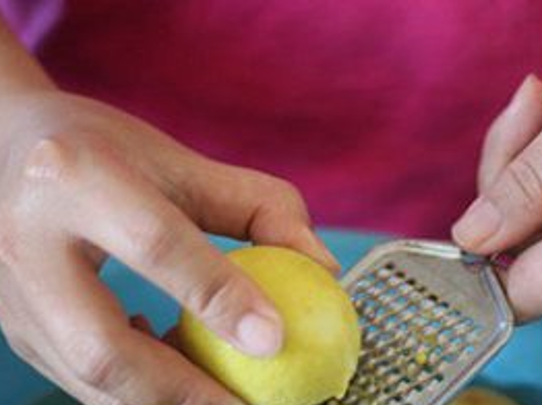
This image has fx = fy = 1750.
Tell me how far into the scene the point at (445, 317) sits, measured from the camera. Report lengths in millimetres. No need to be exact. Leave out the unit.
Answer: 600
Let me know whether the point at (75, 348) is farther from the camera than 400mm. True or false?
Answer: true
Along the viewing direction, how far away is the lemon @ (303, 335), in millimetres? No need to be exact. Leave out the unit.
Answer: 554
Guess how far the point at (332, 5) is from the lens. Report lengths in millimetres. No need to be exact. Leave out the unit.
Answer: 676
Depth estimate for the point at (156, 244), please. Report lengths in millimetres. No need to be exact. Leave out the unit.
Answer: 502
